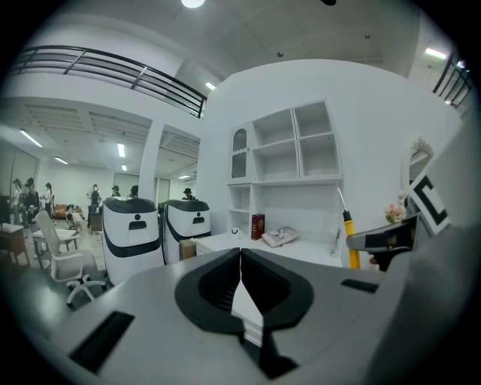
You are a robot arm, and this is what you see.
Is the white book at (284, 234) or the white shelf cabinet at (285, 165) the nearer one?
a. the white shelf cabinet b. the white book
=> b
